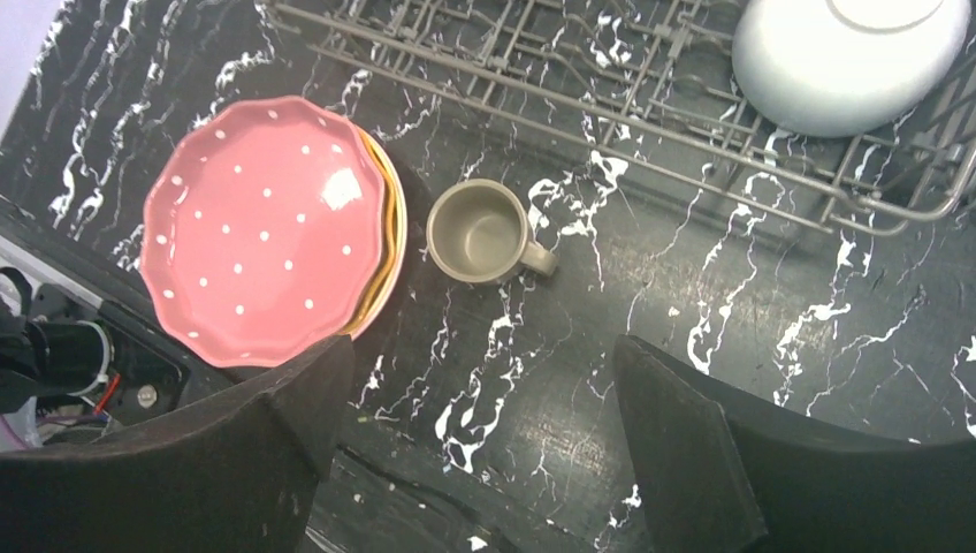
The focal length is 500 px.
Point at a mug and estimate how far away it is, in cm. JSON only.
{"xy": [482, 247], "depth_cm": 36.3}
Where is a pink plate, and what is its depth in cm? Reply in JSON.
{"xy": [262, 239], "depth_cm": 36.4}
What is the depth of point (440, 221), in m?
0.333
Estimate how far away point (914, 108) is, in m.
0.308
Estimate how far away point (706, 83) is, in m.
0.342
